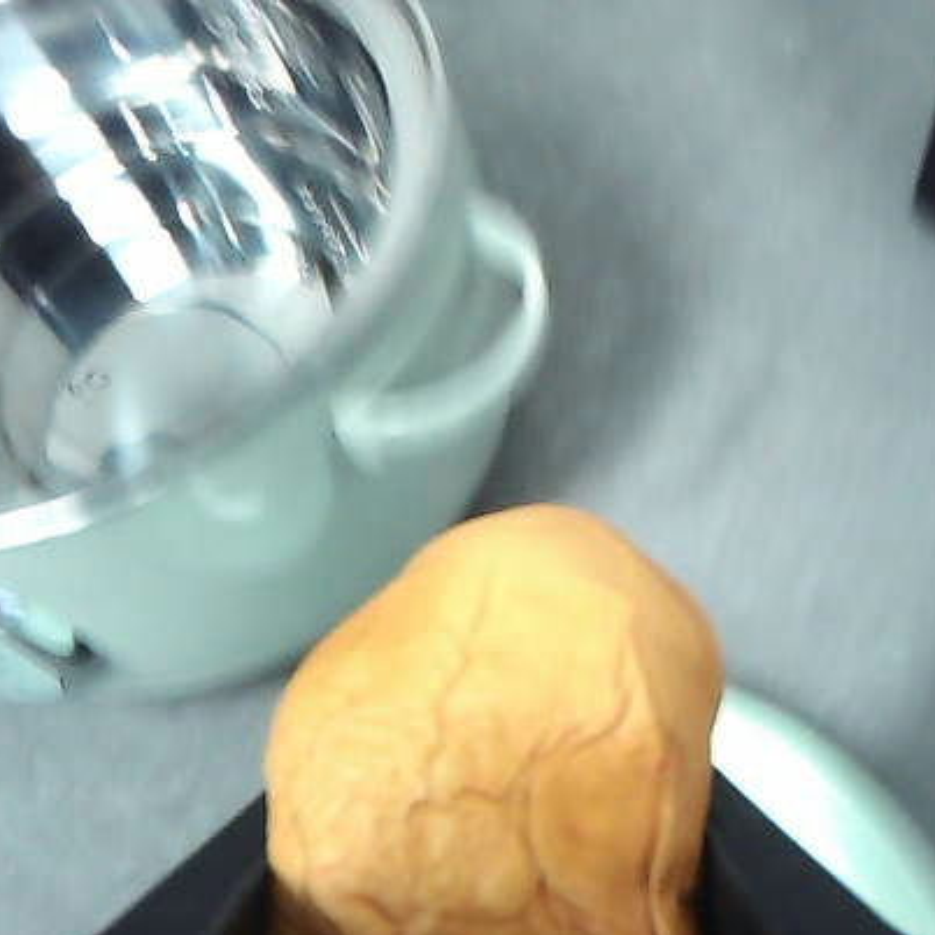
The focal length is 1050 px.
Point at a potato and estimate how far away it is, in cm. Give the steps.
Position in the image: (489, 750)
Edges: (270, 811), (705, 811)
Size in the image = 705 - 270 = 435 px
Physical size: about 4.0 cm
Depth = focal length * physical size / size in the image = 1050 * 4.0 / 435 = 9.7 cm
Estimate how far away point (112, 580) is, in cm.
27.0
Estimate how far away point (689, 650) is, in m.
0.102
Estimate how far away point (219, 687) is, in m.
0.369
